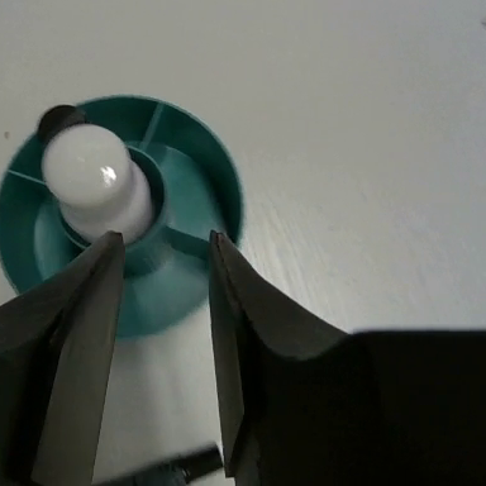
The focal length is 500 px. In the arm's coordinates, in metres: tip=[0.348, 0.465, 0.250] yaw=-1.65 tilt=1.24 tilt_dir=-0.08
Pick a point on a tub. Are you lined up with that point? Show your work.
Tub: pixel (205, 176)
Spot straight below the gripper: (178, 314)
Error right in the picture: about 0.019 m
Error up in the picture: about 0.095 m
Picture right, in the arm's axes = (cos(yaw), sin(yaw)) = (cos(-1.65), sin(-1.65)) = (-0.079, -0.997)
Picture up, in the arm's axes = (-sin(yaw), cos(yaw)) = (0.997, -0.079)
Move = error right * picture right + error up * picture up = 0.019 * (-0.079, -0.997) + 0.095 * (0.997, -0.079) = (0.093, -0.026) m
Goal = tip + move = (0.348, 0.465) + (0.093, -0.026) = (0.441, 0.439) m
Length of the move = sqrt(0.093^2 + (-0.026)^2) = 0.097 m
Lined up (within 0.02 m)? 0.097 >= 0.02, so no
